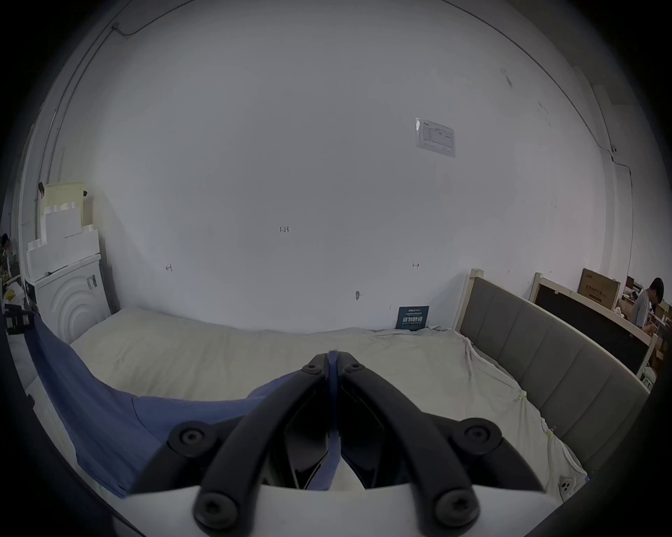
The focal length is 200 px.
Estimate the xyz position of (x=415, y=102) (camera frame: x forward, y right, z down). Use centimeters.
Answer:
(68.7, 38.0, -80.5)

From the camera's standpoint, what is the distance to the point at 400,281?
3.012ft

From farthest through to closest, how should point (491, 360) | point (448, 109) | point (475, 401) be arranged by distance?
1. point (448, 109)
2. point (491, 360)
3. point (475, 401)

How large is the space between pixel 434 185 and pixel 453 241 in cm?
29.0

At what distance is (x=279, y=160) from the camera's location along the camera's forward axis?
28.61 inches

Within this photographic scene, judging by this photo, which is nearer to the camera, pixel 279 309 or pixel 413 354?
pixel 413 354

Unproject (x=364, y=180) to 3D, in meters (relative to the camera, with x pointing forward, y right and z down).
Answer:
(0.781, 0.117, -0.375)

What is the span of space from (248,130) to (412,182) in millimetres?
759

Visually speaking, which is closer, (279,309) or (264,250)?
(264,250)

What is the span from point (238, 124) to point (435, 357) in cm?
130.4

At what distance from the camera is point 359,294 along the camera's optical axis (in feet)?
3.00

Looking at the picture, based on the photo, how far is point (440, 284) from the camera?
0.94m

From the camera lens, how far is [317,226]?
81.7 cm

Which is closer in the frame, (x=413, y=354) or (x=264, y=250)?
(x=413, y=354)

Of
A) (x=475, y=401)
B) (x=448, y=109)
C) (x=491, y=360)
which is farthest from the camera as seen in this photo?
(x=448, y=109)

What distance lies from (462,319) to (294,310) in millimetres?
861

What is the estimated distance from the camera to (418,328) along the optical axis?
3.273ft

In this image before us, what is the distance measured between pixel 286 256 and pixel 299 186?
0.30 meters

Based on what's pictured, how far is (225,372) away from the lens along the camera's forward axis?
565 millimetres

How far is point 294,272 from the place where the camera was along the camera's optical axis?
859mm

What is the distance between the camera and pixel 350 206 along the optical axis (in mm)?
807

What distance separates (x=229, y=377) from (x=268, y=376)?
139 millimetres

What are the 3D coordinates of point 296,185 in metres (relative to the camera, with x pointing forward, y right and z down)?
(0.764, -0.162, -0.344)
